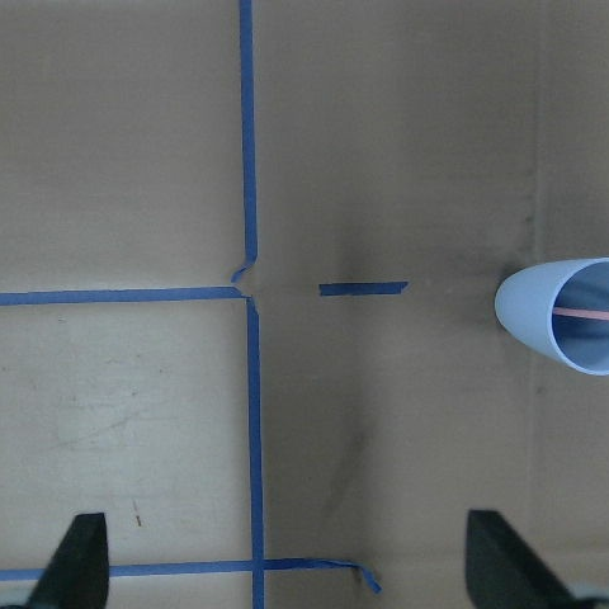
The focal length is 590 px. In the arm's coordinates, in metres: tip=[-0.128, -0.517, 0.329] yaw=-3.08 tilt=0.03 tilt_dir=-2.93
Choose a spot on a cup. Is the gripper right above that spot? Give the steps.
Cup: pixel (576, 317)
Spot straight below the gripper: (248, 335)
Offset right in the picture ≈ 0.261 m
Offset up in the picture ≈ 0.015 m
Picture right, in the arm's axes = (cos(yaw), sin(yaw)) = (cos(-3.08), sin(-3.08)) = (-0.998, -0.062)
Picture up, in the arm's axes = (-sin(yaw), cos(yaw)) = (0.062, -0.998)
Move = offset right × picture right + offset up × picture up = 0.261 × (-0.998, -0.062) + 0.015 × (0.062, -0.998) = (-0.260, -0.031) m
Target = tip + move = (-0.128, -0.517) + (-0.260, -0.031) = (-0.388, -0.548) m
Distance to move = √((-0.260)² + (-0.031)²) = 0.262 m
Lined up (within 0.02 m)? 0.262 ≥ 0.02, so no
